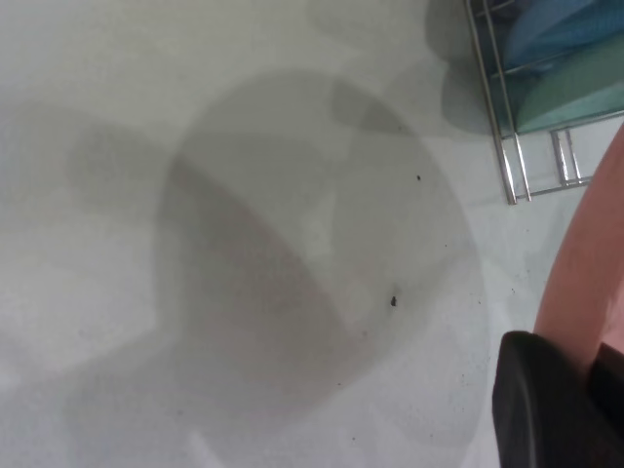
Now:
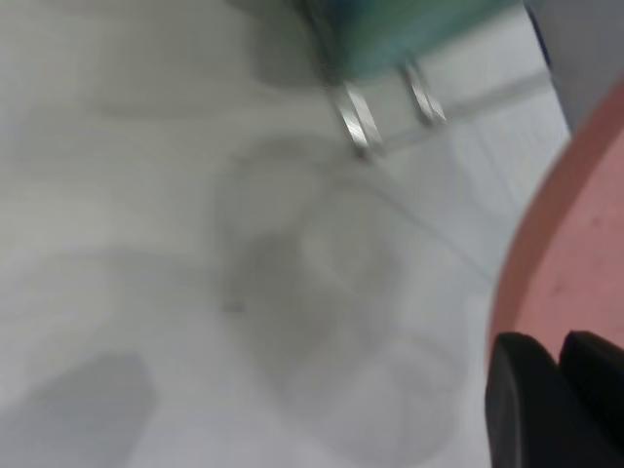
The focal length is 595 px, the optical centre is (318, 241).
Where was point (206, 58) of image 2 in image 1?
[411, 95]
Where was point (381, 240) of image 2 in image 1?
[522, 284]
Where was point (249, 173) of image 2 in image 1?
[429, 198]
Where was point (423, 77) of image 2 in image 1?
[572, 143]
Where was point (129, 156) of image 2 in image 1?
[349, 165]
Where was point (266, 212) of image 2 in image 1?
[437, 236]
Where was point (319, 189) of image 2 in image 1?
[479, 226]
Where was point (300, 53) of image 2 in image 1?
[478, 103]
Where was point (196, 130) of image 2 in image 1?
[396, 153]
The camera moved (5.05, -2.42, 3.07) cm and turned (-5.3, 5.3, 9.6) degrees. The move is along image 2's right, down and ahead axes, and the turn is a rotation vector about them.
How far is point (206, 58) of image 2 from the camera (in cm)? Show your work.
In image 1: (411, 95)
Lens distortion: small
With the camera's turn undone = (411, 95) rotated by (5.3, -5.3, -9.6) degrees = (327, 28)
Parallax in x = 327 - 206 = 121 px
Pixels from centre = 327 - 318 = 9 px
Depth = (focal length * move right - pixels from centre * move ahead) / parallax = (595 * 5.05 - 9 * 3.07) / 121 = (3004.75 - 27.63) / 121 = 2977.12 / 121 = 24.6 cm
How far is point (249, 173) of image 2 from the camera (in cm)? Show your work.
In image 1: (429, 198)
Lens distortion: small
With the camera's turn undone = (429, 198) rotated by (5.3, -5.3, -9.6) degrees = (361, 130)
Parallax in x = 361 - 249 = 112 px
Pixels from centre = 361 - 318 = 43 px
Depth = (focal length * move right - pixels from centre * move ahead) / parallax = (595 * 5.05 - 43 * 3.07) / 112 = (3004.75 - 132.01) / 112 = 2872.74 / 112 = 25.6 cm
